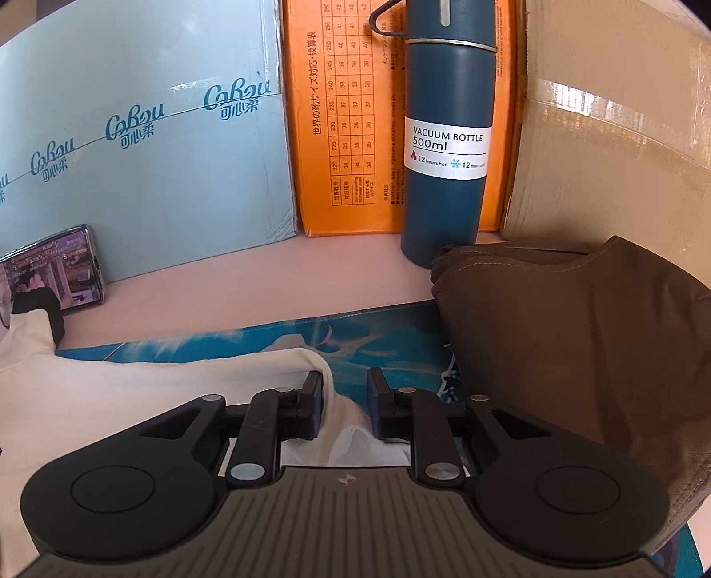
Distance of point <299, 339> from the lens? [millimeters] 208mm
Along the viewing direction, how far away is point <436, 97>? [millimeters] 188mm
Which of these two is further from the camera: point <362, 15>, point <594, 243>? Point <594, 243>
